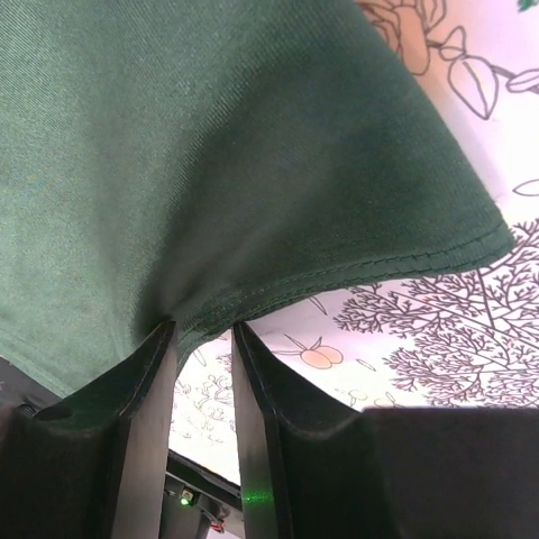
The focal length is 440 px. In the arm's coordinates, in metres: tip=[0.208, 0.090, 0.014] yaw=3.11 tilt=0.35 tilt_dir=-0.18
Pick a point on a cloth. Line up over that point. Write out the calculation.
Cloth: at (83, 173)
Where the gripper would land: (203, 329)
Gap right in the picture ≈ -0.037 m
Gap up in the picture ≈ 0.052 m
Picture right, in the arm's axes = (cos(yaw), sin(yaw)) = (cos(3.11), sin(3.11)) = (-1.000, 0.032)
Picture up, in the arm's axes = (-sin(yaw), cos(yaw)) = (-0.032, -1.000)
Move = gap right × picture right + gap up × picture up = -0.037 × (-1.000, 0.032) + 0.052 × (-0.032, -1.000) = (0.035, -0.053) m
Goal = tip + move = (0.208, 0.090) + (0.035, -0.053) = (0.243, 0.037) m
Distance to move = √(0.035² + (-0.053)²) = 0.064 m
Lined up already (within 0.02 m)? 0.064 ≥ 0.02, so no
